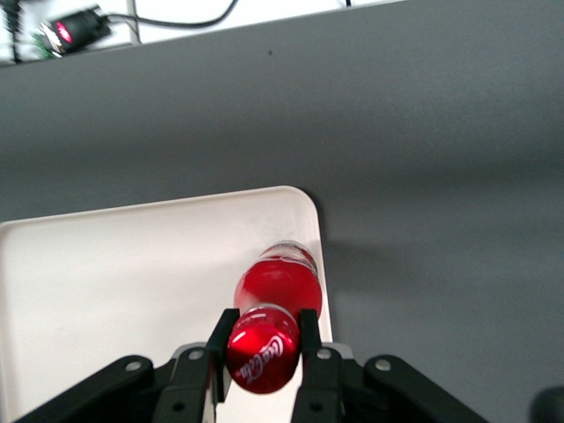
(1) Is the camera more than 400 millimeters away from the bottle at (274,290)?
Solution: Nope.
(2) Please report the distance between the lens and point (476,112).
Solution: 337 millimeters.
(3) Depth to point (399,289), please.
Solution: 343 millimeters.
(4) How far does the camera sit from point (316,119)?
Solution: 349 millimeters.
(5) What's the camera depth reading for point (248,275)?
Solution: 189 millimeters.
